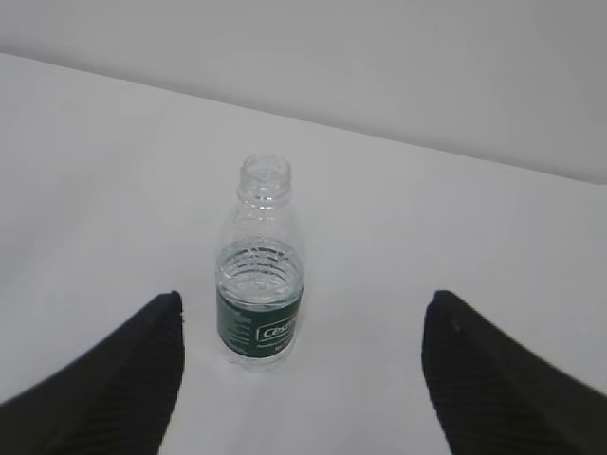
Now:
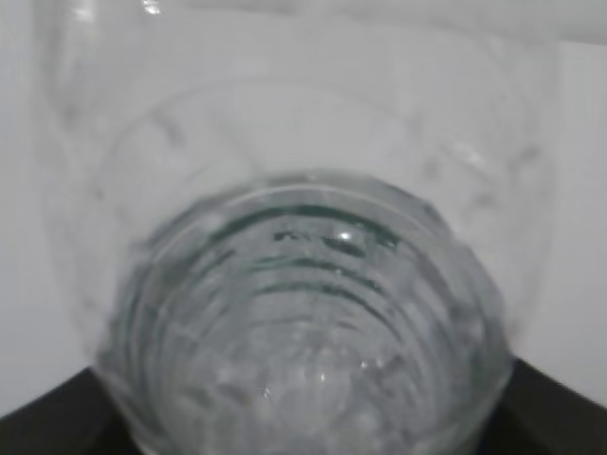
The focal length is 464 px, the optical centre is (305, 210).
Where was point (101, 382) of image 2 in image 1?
on the gripper
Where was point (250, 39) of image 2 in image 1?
[224, 124]
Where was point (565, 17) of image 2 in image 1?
[407, 127]
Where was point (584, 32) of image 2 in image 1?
[418, 136]
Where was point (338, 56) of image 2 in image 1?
[277, 142]
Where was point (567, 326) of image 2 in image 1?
[359, 292]
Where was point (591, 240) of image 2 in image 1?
[379, 257]
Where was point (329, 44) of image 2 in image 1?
[272, 132]
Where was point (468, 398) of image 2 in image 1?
on the gripper
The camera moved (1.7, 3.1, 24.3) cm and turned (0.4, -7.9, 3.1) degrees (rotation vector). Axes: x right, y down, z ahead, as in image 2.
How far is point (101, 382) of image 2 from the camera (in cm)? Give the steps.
Same point in image 1: it moves with the camera, so can't triangulate
Depth by eye ≈ 7.8 cm
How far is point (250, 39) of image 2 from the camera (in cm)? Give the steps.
Same point in image 1: (224, 124)
Lens distortion: small
Corrected for the turn = (224, 124) rotated by (-0.4, 7.9, -3.1) degrees = (284, 131)
Disparity in y = 131 − 39 = 92 px
Pixels from centre = 131 − 210 = -79 px
Depth = (focal length × move down − pixels from centre × move ahead) ÷ disparity = (464 × 3.1 − (-79) × 24.3) ÷ 92 = (1438.4 − (-1919.7)) ÷ 92 = 3358.1 ÷ 92 = 36.5 cm
